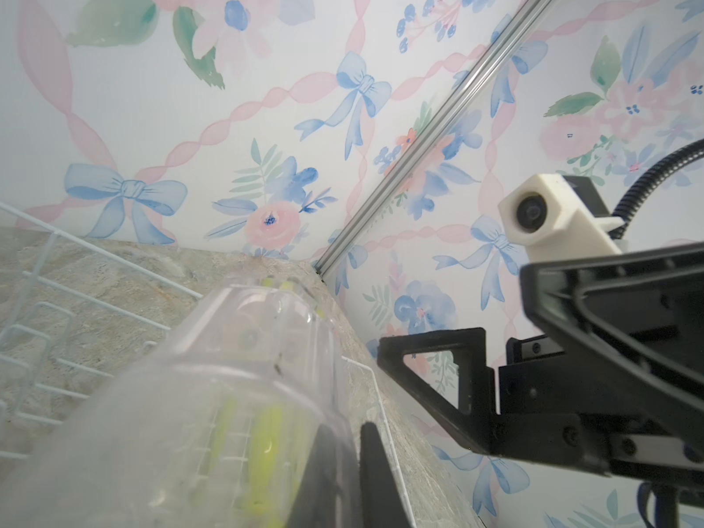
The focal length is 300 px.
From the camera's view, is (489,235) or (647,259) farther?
(489,235)

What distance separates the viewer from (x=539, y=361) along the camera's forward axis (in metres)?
0.16

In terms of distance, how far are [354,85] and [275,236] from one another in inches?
12.98

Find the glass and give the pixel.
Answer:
(248, 365)

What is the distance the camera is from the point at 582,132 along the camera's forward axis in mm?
582

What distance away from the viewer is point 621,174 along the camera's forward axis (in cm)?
54.7

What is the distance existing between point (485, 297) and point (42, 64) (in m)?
0.74

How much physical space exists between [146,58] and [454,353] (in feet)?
1.39

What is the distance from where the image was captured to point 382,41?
495 millimetres

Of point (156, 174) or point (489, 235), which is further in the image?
point (489, 235)

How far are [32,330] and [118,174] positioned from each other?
0.20 metres

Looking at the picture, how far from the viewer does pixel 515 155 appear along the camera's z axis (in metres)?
0.64

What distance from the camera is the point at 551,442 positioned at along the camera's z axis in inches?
5.28

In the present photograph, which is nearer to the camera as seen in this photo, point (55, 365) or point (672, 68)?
point (55, 365)

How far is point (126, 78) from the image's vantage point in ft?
1.08

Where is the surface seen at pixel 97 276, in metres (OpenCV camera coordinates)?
(-0.327, 0.015, 0.368)

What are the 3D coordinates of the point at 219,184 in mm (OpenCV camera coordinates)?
(-224, -125, 493)

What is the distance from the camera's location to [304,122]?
0.51 meters
